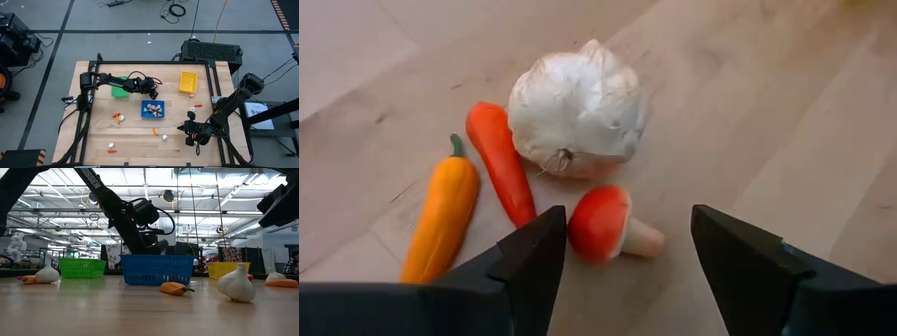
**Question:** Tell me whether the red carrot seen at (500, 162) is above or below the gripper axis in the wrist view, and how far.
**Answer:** Up: 0.9 in

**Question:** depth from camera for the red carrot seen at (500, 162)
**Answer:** 4.1 in

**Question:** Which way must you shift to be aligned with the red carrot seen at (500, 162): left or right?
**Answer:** Left

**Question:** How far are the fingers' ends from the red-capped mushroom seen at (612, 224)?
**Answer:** 0.6 in

